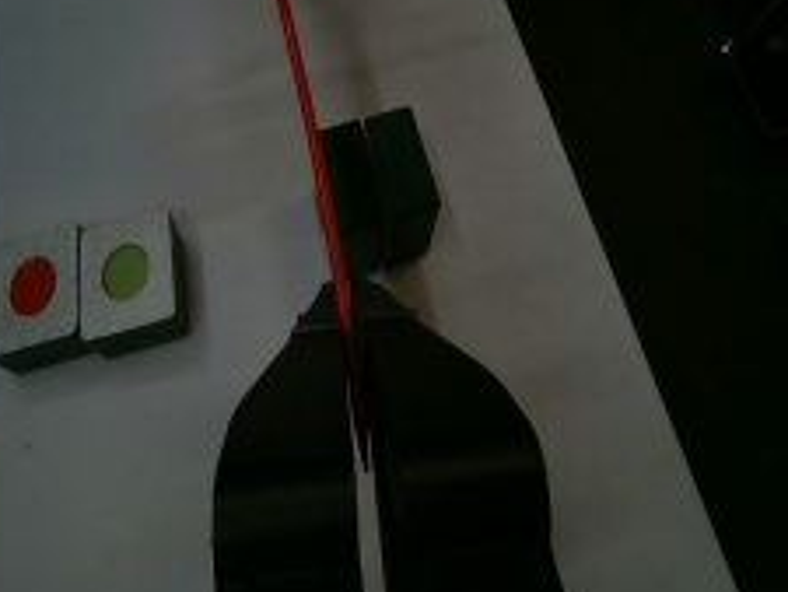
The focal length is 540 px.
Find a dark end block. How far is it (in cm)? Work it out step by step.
Location: (411, 197)
Opposite edges: (380, 189), (432, 182)
Size in pixels = √((432 - 380)² + (189 - 182)²) = 52 px
Actual size ≈ 2.0 cm
Distance from the camera = focal length · actual size / size in pixels = 540 · 2.0 / 52 = 20.8 cm
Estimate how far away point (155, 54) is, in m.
0.272
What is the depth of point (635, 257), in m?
0.236
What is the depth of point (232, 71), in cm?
26.7
